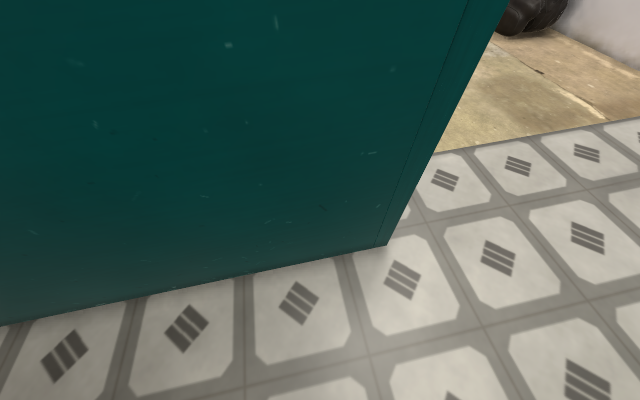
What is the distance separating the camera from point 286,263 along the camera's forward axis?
0.505m

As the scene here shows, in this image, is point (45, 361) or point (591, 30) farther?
point (591, 30)

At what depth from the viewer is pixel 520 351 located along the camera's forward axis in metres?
0.414

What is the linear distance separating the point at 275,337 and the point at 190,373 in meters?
0.160

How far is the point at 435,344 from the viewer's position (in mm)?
425

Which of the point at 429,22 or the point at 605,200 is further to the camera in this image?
the point at 605,200

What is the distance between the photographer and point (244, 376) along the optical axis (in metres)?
0.409

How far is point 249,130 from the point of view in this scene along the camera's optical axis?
0.214m

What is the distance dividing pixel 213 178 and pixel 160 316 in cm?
40.3

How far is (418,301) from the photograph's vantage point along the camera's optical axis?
469mm

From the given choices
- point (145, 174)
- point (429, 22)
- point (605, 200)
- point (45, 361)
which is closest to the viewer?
point (429, 22)

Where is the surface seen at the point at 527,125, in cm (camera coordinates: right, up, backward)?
(70.1, 25.2, -76.6)

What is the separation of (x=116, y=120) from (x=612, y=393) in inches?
30.77

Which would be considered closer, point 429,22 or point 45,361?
point 429,22

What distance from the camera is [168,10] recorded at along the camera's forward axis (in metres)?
0.137

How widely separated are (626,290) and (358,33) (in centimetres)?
73.9

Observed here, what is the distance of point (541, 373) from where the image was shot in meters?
0.396

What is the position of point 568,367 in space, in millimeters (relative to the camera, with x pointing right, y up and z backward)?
(437, -295, -399)

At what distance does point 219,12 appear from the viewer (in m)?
0.142

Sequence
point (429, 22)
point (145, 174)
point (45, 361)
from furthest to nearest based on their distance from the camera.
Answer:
point (45, 361) → point (145, 174) → point (429, 22)

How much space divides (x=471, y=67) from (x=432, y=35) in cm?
5.9

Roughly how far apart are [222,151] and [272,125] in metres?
0.059

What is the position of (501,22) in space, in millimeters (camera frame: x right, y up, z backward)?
(915, 895, -1143)
